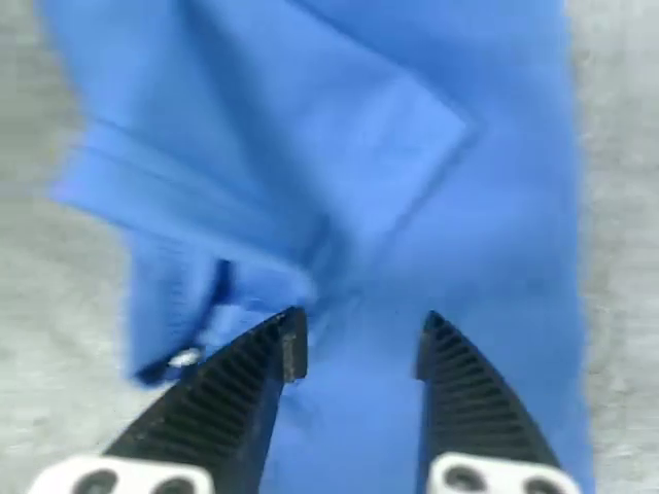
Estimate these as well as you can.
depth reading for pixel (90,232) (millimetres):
160
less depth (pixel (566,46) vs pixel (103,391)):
pixel (566,46)
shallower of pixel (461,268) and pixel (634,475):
pixel (461,268)
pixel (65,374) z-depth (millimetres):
187
